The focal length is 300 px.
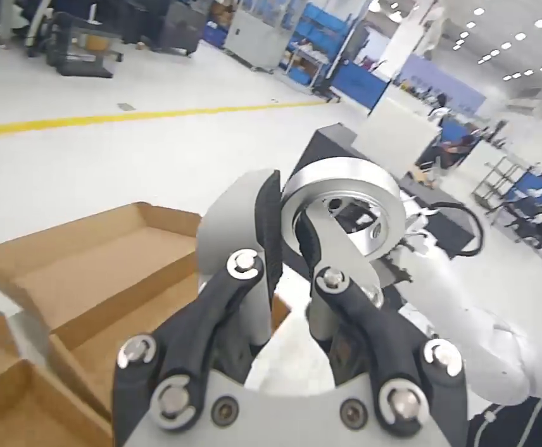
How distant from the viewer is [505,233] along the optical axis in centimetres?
464.3

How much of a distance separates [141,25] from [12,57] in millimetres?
1981

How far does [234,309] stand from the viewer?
82 mm

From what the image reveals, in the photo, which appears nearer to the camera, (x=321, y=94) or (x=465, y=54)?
(x=321, y=94)

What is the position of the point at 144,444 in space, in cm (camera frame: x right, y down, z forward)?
(-2.3, 4.1, 5.8)

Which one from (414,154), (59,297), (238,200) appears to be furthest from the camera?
(414,154)

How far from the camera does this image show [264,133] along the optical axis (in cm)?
342.9

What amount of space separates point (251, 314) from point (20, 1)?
12.380ft

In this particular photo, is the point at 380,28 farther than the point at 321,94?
Yes

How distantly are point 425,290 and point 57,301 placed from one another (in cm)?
54.2

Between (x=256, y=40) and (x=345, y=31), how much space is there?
1583 mm

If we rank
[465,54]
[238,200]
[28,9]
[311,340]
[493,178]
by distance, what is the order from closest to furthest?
1. [238,200]
2. [311,340]
3. [28,9]
4. [493,178]
5. [465,54]

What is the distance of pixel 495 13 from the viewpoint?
568.0 cm

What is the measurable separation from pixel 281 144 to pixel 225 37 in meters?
3.392

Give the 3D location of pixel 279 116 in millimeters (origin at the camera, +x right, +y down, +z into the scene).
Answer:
(119, -1499, 4139)

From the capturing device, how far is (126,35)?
3516 mm

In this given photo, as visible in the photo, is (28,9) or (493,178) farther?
(493,178)

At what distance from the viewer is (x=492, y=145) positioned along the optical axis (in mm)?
5700

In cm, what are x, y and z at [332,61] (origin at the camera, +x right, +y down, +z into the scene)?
(110.4, -294.3, 521.0)

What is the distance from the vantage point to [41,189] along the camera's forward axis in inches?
59.81

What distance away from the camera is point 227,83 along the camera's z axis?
420.4 cm

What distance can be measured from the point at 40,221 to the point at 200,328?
1684 mm

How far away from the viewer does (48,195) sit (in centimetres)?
151.4
